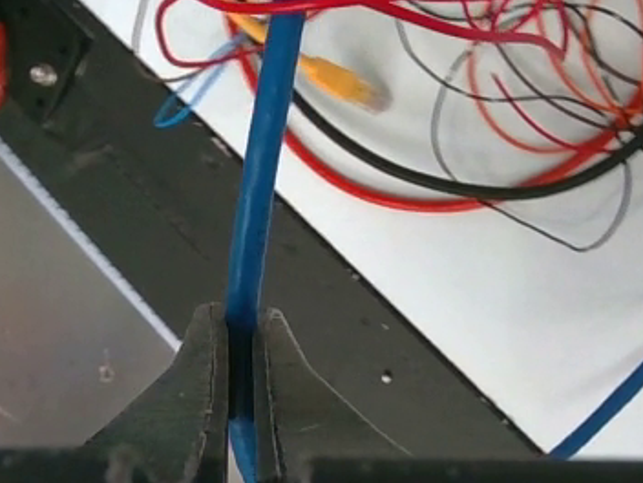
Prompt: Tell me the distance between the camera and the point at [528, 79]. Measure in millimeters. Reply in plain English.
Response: The point at [528, 79] sits 312 millimeters from the camera.

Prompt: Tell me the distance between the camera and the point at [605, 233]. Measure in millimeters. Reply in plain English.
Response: The point at [605, 233] sits 318 millimeters from the camera.

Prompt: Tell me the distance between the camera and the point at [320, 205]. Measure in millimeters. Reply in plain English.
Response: The point at [320, 205] sits 376 millimeters from the camera.

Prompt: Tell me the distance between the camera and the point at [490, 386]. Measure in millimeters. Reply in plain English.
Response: The point at [490, 386] sits 359 millimeters from the camera.

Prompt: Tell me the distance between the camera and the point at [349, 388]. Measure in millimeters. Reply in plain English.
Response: The point at [349, 388] sits 393 millimeters from the camera.

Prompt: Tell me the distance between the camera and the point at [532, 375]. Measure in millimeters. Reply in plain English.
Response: The point at [532, 375] sits 349 millimeters from the camera.

